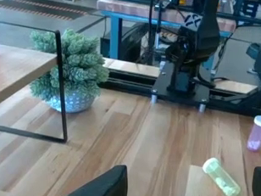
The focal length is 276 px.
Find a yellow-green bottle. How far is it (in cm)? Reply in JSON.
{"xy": [221, 178], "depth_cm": 41.2}
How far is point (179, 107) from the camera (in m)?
0.602
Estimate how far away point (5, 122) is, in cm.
47.3
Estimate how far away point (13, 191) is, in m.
0.354
